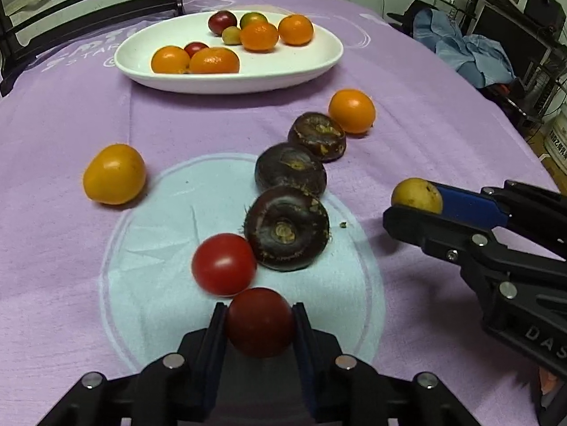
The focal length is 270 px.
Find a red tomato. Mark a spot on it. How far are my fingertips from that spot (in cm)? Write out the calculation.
Where the fingertips would meet: at (257, 311), depth ≈ 13.1 cm
Red tomato: at (225, 261), depth ≈ 12.2 cm
Ahead = object depth - fingertip depth = 12.2 - 13.1 = -0.9 cm
Right of the fingertips ≈ -1.5 cm
Down from the fingertips ≈ -2.5 cm
Distance = sqrt(ahead^2 + right^2 + down^2) = sqrt((-0.9)^2 + (-1.5)^2 + (-2.5)^2) = 3.1 cm
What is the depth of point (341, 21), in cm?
35.3
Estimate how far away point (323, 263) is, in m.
0.15
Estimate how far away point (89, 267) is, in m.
0.14
